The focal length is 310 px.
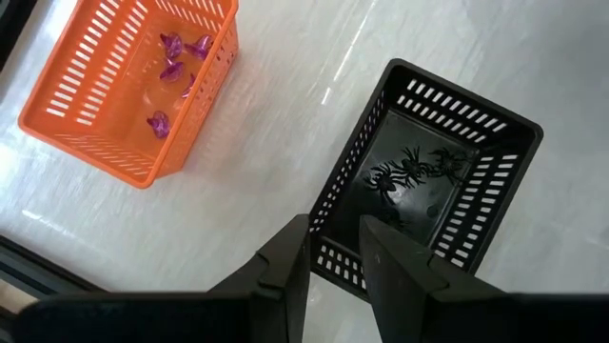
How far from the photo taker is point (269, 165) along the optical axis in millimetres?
268

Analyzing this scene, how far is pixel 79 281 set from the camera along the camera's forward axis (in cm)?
26.5

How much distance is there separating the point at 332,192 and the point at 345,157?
3.0 centimetres

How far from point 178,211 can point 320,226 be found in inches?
4.99

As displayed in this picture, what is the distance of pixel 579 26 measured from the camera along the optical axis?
0.257 metres

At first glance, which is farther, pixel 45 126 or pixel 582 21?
pixel 582 21

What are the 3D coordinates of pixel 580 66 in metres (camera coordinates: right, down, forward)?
(0.228, -0.090, 0.255)

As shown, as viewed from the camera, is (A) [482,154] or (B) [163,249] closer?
(A) [482,154]

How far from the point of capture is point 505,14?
261 millimetres

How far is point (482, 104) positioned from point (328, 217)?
139 mm

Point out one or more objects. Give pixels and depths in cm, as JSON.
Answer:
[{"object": "orange basket", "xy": [90, 105], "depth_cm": 26.2}, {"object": "black basket", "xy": [424, 181], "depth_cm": 25.3}]

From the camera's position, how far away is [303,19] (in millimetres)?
274

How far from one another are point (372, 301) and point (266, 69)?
23.1cm

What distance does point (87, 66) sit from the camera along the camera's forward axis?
24.6 cm

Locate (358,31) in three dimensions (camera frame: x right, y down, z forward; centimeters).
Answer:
(4.5, -12.5, 26.9)

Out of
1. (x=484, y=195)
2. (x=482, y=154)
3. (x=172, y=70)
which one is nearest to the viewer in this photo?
(x=484, y=195)

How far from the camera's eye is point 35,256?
10.68 inches

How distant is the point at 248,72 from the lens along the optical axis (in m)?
0.274
